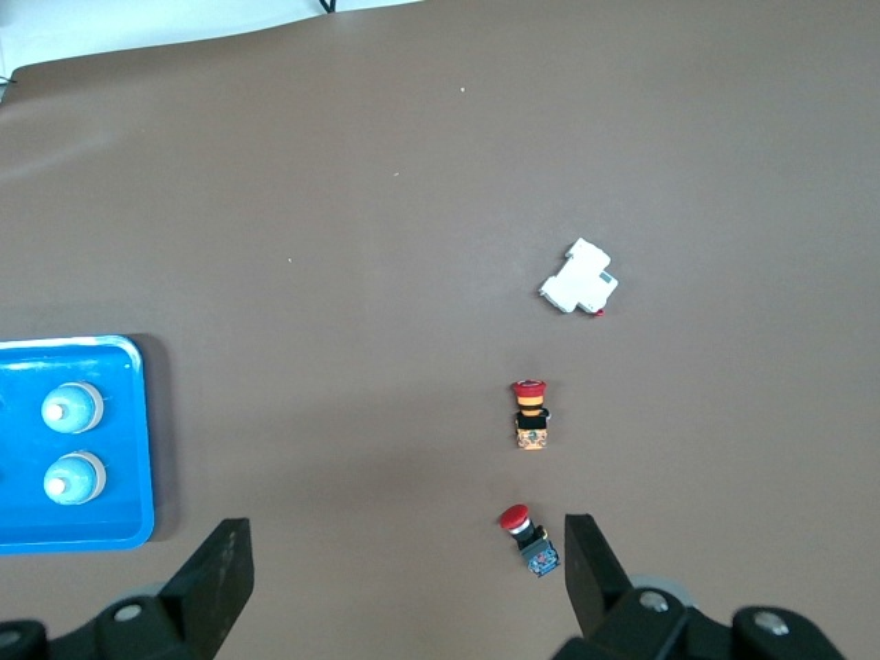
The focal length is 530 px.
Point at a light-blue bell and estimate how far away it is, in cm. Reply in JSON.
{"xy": [74, 404], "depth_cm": 63.1}
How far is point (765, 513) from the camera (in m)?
0.63
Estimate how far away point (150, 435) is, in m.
0.67
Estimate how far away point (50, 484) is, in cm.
62.6
